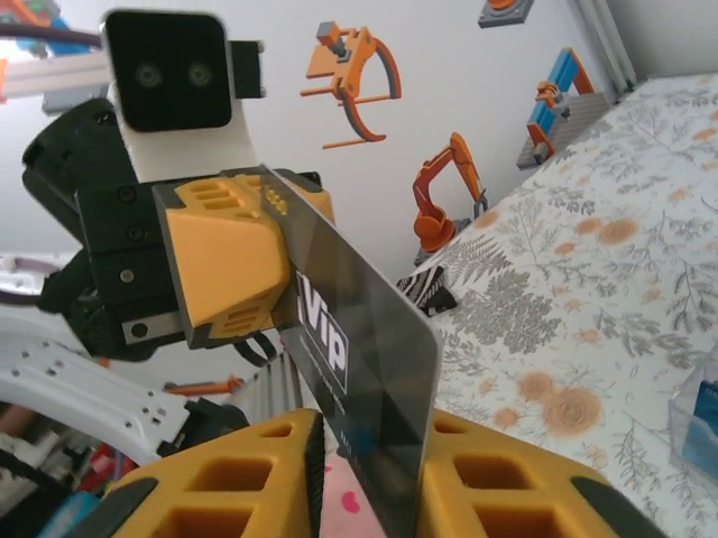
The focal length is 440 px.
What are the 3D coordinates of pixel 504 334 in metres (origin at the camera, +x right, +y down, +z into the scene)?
(0.153, 0.071, 0.469)

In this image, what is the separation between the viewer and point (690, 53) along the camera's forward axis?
66.3 cm

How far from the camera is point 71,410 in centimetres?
39.1

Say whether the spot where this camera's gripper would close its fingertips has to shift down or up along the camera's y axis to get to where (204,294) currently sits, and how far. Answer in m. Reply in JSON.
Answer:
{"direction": "up", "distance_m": 0.027}

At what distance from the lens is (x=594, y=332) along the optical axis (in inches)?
15.71

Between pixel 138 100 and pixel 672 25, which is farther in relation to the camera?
pixel 672 25

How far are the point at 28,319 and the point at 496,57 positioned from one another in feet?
2.31

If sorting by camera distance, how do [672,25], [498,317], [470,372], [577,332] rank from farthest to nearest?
[672,25] → [498,317] → [470,372] → [577,332]

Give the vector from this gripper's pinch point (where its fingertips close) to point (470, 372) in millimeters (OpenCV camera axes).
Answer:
(114, 75, 366)

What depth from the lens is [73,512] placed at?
28.56 inches

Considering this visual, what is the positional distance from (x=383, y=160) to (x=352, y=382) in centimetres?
65.9

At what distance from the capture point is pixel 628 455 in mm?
305

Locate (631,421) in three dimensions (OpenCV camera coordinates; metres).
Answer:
(0.198, 0.113, 0.321)

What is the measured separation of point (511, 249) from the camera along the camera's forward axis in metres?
0.58

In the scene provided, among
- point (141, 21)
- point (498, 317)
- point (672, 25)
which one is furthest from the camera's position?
point (672, 25)

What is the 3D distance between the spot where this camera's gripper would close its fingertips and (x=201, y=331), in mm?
62

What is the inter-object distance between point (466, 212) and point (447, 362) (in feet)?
1.18

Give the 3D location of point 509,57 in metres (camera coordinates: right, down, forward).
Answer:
(0.240, -0.338, 0.705)

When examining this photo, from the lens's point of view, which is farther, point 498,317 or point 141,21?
point 498,317

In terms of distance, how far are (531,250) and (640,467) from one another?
297 mm

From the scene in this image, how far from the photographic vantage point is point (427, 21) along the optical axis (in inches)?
25.95

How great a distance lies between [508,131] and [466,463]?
0.76m

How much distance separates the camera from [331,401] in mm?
100

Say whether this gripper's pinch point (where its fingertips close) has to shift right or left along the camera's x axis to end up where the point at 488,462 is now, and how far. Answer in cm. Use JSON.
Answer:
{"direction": "right", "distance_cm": 2.0}

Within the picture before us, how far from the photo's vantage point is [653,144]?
0.55 meters

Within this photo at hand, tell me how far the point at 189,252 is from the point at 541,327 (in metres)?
0.40

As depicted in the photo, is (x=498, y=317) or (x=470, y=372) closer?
(x=470, y=372)
